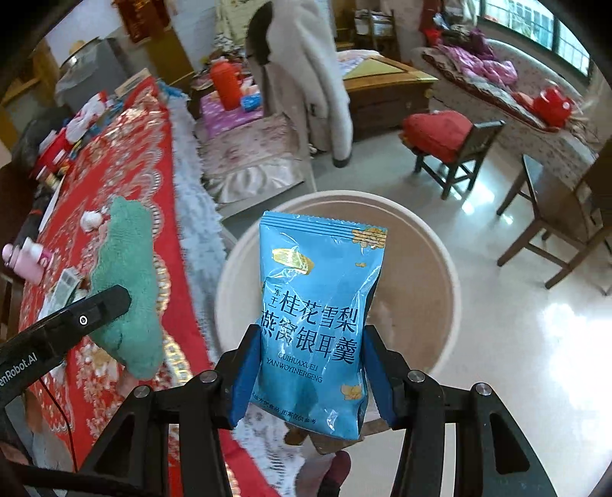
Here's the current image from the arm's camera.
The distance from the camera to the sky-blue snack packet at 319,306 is 11 cm.
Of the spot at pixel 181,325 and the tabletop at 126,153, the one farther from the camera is the tabletop at 126,153.
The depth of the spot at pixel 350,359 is 10 cm.
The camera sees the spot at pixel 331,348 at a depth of 11 cm.
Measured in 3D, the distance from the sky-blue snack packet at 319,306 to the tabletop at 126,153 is 67 cm.
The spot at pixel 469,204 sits 105 cm from the camera.
